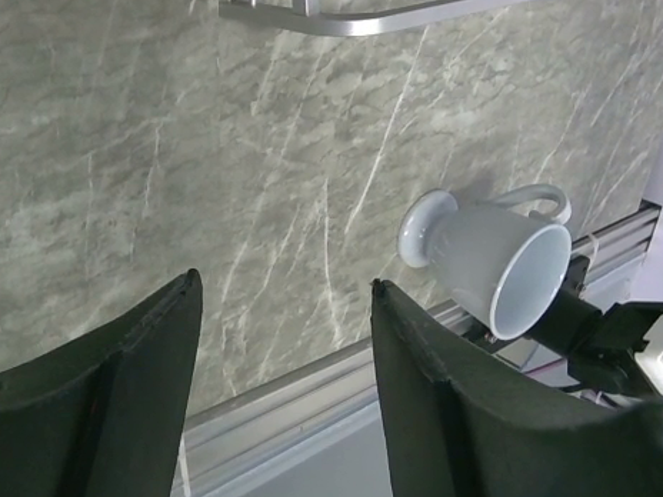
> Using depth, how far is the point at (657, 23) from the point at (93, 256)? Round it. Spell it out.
fifty-seven centimetres
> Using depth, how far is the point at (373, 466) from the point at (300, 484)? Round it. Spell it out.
nine centimetres
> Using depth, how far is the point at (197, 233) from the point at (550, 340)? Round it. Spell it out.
forty-one centimetres
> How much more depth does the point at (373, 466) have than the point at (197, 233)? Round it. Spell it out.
twenty-four centimetres
